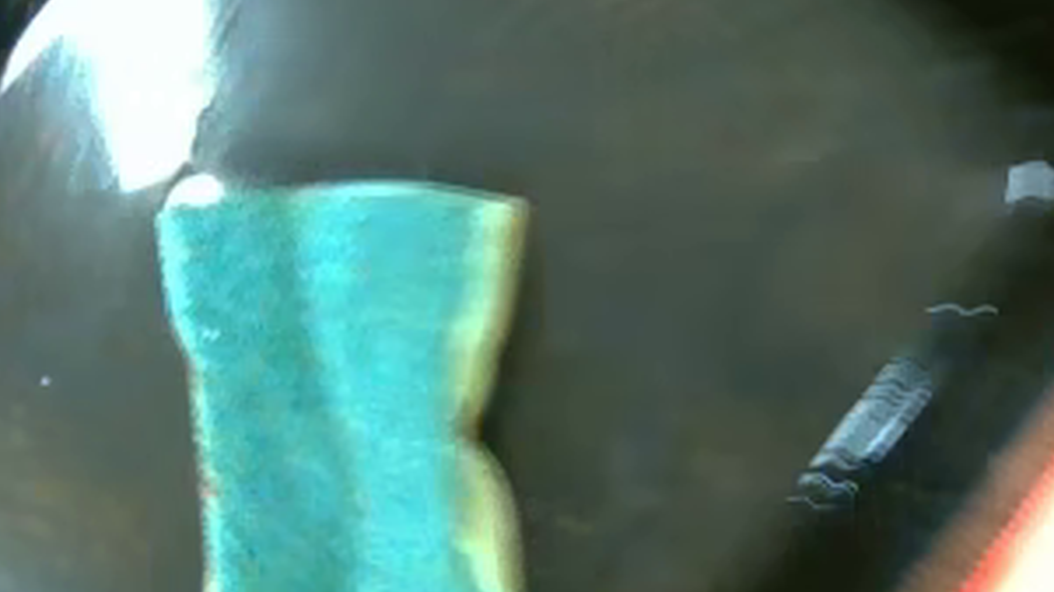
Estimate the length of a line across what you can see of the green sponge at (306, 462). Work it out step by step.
Physical size ≈ 5.0 cm
Opposite edges: (201, 464), (491, 460)
Apparent size = √((491 - 201)² + (464 - 460)²) = 290 px
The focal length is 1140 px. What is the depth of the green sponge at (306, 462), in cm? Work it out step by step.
Distance = focal length · physical size / apparent size = 1140 · 5.0 / 290 = 19.7 cm
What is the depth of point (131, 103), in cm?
20.0
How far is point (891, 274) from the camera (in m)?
0.207
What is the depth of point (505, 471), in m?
0.209
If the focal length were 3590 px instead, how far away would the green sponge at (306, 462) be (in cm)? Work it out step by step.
Distance = focal length · physical size / apparent size = 3590 · 5.0 / 290 = 61.9 cm
